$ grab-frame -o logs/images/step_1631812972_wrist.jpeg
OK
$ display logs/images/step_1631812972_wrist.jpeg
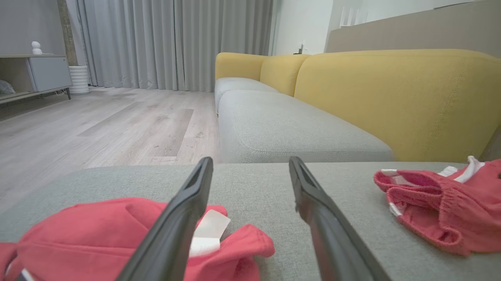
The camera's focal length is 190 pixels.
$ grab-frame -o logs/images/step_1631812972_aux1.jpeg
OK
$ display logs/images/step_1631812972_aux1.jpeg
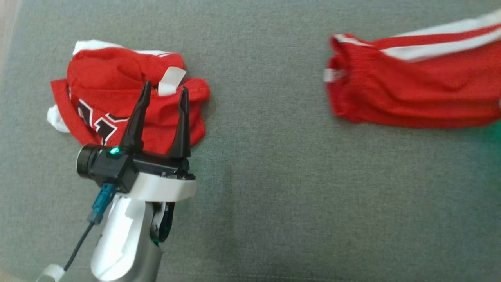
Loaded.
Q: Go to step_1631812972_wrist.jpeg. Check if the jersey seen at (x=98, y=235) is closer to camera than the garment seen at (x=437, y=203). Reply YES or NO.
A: YES
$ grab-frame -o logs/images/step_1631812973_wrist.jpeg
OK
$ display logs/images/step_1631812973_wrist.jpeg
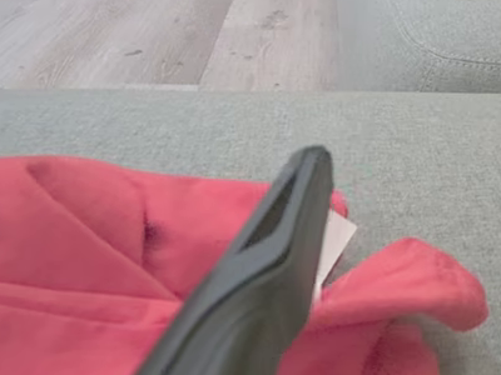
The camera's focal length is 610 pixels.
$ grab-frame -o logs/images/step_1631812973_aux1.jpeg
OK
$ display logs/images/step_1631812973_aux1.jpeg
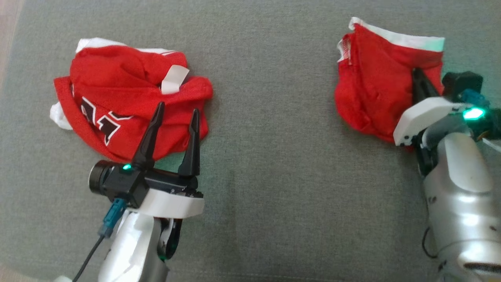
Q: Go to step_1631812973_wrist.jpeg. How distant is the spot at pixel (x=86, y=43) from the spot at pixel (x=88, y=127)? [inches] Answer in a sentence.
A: distance from the spot at pixel (x=88, y=127) to the spot at pixel (x=86, y=43) is roughly 44.5 inches
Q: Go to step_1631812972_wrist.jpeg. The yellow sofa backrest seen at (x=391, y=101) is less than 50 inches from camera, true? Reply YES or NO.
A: YES
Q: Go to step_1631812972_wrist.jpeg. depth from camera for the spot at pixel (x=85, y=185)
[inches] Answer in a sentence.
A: The distance from the camera to the spot at pixel (x=85, y=185) comes out to 11.1 inches.
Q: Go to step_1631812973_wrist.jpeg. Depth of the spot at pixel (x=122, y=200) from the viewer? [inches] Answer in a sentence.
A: Looking through the camera, the spot at pixel (x=122, y=200) is about 7.7 inches away.
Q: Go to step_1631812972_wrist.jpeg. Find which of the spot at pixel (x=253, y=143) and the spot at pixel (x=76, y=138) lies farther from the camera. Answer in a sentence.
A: Between the spot at pixel (x=76, y=138) and the spot at pixel (x=253, y=143), the one that lies farther from the camera is the spot at pixel (x=76, y=138).
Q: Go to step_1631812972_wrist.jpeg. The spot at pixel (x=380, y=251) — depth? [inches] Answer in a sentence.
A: The range from the camera to the spot at pixel (x=380, y=251) is 7.9 inches.
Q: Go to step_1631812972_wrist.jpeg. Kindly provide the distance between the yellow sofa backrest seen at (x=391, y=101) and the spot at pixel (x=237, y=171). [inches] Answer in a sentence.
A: The real-world distance between the yellow sofa backrest seen at (x=391, y=101) and the spot at pixel (x=237, y=171) is approximately 28.2 inches.
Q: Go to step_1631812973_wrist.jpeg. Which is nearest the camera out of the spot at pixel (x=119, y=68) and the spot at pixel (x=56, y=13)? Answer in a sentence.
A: Between the spot at pixel (x=119, y=68) and the spot at pixel (x=56, y=13), the one closer to the camera is the spot at pixel (x=119, y=68).
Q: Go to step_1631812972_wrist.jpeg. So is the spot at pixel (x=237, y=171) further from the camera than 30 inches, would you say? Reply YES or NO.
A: NO
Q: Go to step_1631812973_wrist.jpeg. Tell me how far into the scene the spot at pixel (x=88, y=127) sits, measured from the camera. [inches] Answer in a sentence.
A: The z-distance from the camera to the spot at pixel (x=88, y=127) is 13.4 inches.
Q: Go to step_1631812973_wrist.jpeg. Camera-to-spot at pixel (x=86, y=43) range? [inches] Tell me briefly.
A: The depth of the spot at pixel (x=86, y=43) is 55.5 inches.
